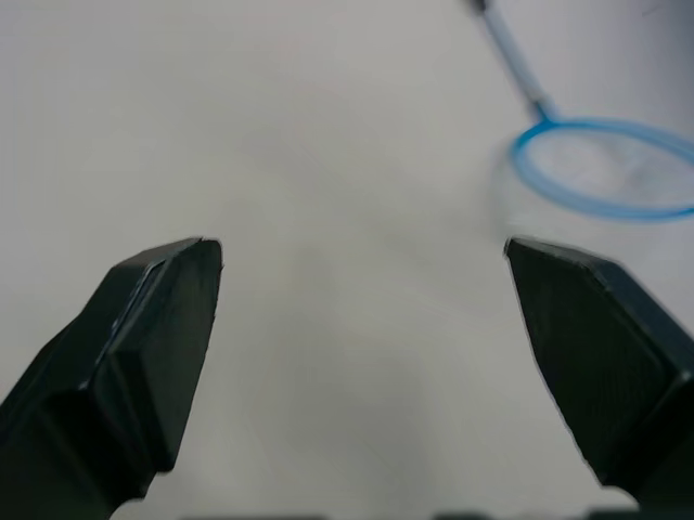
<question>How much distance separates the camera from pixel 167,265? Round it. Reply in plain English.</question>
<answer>Pixel 167,265 has a depth from the camera of 7 centimetres.</answer>
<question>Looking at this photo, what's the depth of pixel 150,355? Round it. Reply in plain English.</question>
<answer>Pixel 150,355 is at a depth of 6 centimetres.</answer>
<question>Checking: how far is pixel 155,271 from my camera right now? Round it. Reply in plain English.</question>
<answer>The depth at pixel 155,271 is 7 centimetres.</answer>
